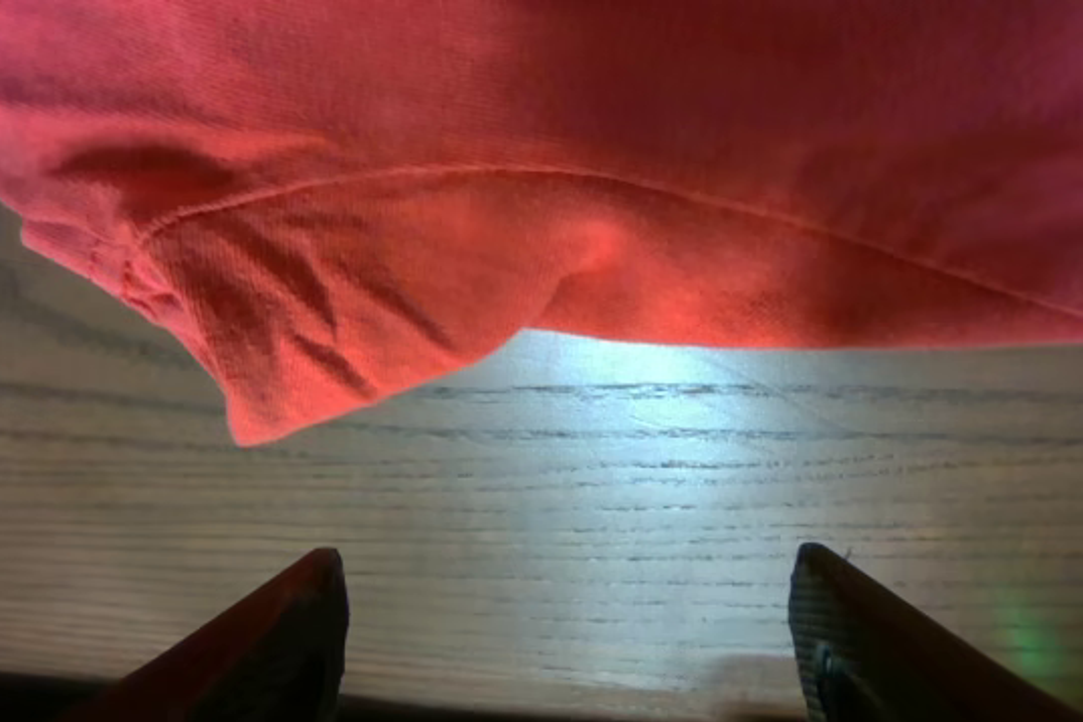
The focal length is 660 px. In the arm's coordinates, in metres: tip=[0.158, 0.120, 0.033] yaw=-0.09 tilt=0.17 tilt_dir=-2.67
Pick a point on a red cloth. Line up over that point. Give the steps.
Red cloth: pixel (362, 182)
Going straight down, the gripper lands at: (600, 409)
Gap right in the picture ≈ -0.039 m
Gap up in the picture ≈ 0.049 m
Picture right, in the arm's axes = (cos(yaw), sin(yaw)) = (cos(-0.09), sin(-0.09)) = (0.996, -0.090)
Picture up, in the arm's axes = (-sin(yaw), cos(yaw)) = (0.090, 0.996)
Move = gap right × picture right + gap up × picture up = -0.039 × (0.996, -0.090) + 0.049 × (0.090, 0.996) = (-0.034, 0.052) m
Target = tip + move = (0.158, 0.120) + (-0.034, 0.052) = (0.124, 0.172) m
Length of the move = √((-0.034)² + 0.052²) = 0.062 m
Lined up before the move (within 0.02 m)? 0.062 ≥ 0.02, so no
